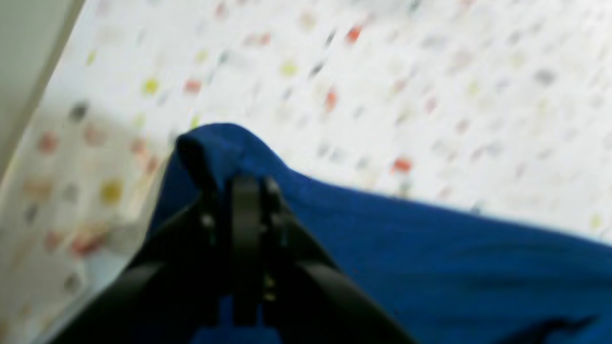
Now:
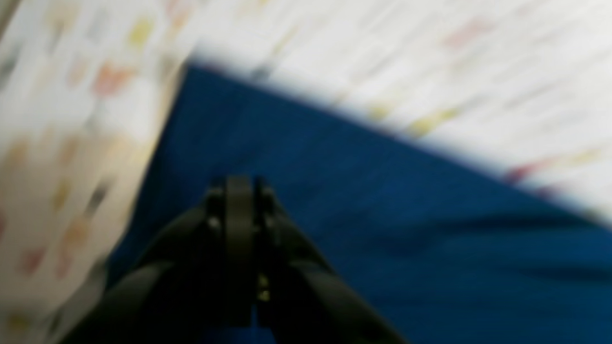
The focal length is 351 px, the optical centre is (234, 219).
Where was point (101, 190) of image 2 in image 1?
out of view
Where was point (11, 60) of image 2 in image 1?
out of view
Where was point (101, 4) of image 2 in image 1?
[72, 192]
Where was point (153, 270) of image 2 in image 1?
on the gripper
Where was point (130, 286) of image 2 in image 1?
on the gripper
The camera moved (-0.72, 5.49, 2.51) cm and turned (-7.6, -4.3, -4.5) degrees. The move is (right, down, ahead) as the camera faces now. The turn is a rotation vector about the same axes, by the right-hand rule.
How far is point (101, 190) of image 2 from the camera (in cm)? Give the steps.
In image 1: out of view, so can't triangulate
Depth ≈ 15.3 cm
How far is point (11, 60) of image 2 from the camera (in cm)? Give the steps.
In image 1: out of view, so can't triangulate
Depth ≈ 14.9 cm
